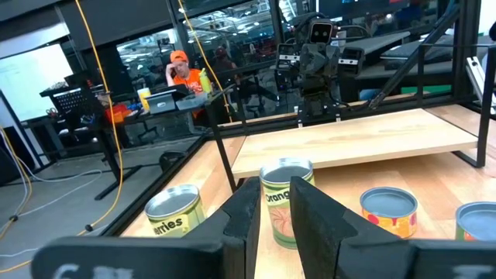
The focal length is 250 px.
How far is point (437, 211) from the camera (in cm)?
32.9
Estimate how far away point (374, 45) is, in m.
1.113
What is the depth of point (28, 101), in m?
3.574
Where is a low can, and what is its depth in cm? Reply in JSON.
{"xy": [173, 208], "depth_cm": 30.9}
